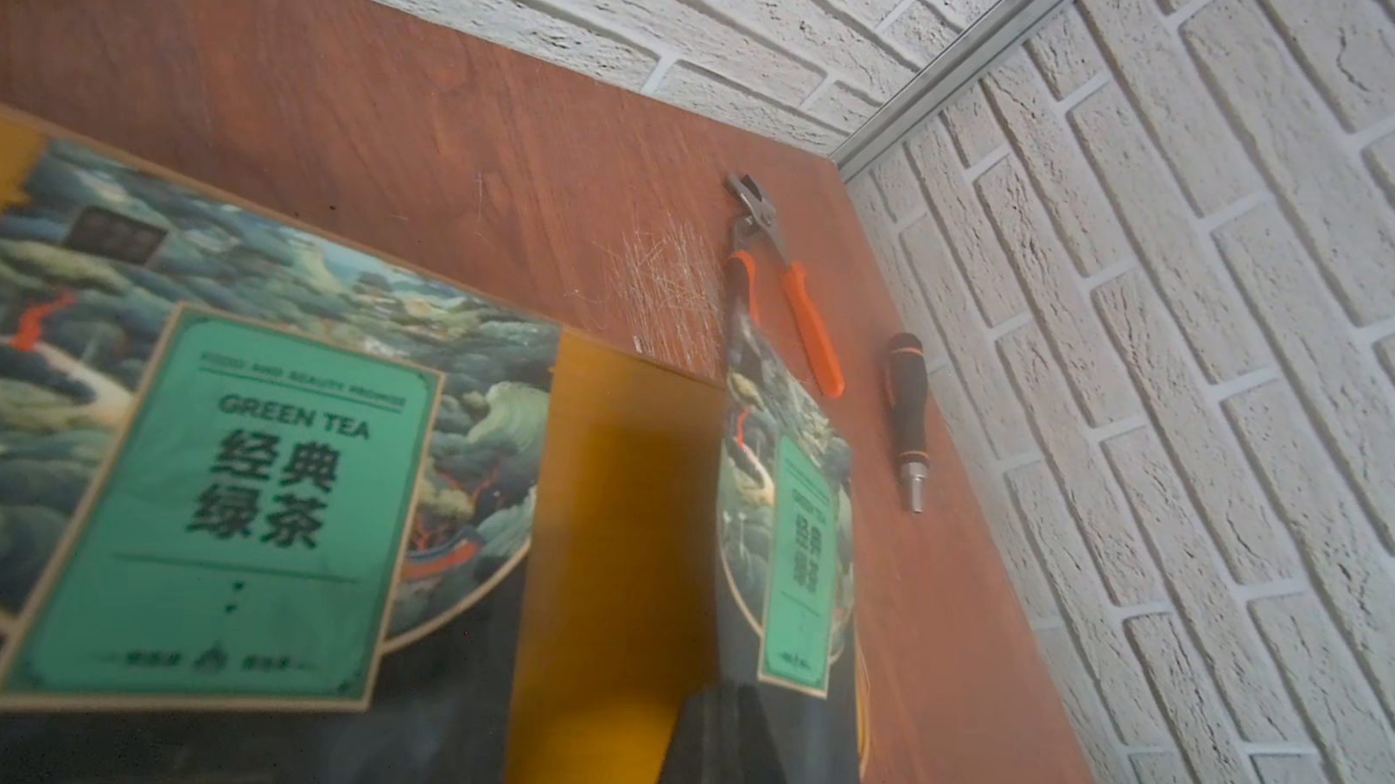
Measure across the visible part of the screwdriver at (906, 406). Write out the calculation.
Actual size ≈ 14.5 cm
Edges: (906, 333), (908, 510)
Apparent size = sqrt((908 - 906)^2 + (510 - 333)^2) = 177 px
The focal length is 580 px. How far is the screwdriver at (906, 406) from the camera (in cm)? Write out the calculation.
Distance = focal length * actual size / apparent size = 580 * 14.5 / 177 = 47.5 cm
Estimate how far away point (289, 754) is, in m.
0.077
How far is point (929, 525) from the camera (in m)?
0.484
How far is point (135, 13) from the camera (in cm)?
23.9
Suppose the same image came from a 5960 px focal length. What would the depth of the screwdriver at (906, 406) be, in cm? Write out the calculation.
Distance = focal length * actual size / apparent size = 5960 * 14.5 / 177 = 488.2 cm
